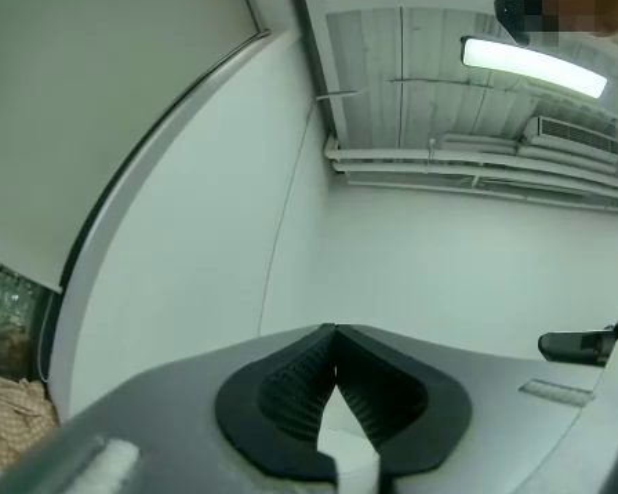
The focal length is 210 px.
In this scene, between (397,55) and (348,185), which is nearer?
(397,55)

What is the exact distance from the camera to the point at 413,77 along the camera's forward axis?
117.0 centimetres

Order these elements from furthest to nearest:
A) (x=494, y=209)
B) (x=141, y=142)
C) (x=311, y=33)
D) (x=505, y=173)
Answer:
(x=494, y=209), (x=505, y=173), (x=311, y=33), (x=141, y=142)

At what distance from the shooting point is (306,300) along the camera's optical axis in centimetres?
173.2

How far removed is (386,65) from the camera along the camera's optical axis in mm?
1150

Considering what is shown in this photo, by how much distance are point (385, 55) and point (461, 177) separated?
1298 mm

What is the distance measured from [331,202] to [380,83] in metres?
1.18

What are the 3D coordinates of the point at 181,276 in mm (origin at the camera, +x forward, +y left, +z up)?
(628, 409, -101)

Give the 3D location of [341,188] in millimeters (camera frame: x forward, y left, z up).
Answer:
(2102, -336, 614)

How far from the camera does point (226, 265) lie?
0.83 m

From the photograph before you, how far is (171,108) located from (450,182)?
7.261ft

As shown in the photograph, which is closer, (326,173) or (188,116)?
(188,116)

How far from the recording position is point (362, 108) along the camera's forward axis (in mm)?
1567

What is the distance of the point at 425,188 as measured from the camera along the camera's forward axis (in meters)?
1.80

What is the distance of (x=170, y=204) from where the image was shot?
0.56 m

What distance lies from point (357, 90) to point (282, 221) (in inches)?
49.85

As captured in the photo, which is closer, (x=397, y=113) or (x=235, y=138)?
(x=235, y=138)

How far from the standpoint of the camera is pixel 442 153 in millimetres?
1389

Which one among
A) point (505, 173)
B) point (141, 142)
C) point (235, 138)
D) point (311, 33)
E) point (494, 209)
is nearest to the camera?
point (141, 142)

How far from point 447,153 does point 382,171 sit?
0.67 meters

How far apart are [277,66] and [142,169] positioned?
88.1 cm

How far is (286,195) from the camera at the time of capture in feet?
4.01

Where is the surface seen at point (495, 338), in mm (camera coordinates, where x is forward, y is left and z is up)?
(1186, -1389, -746)
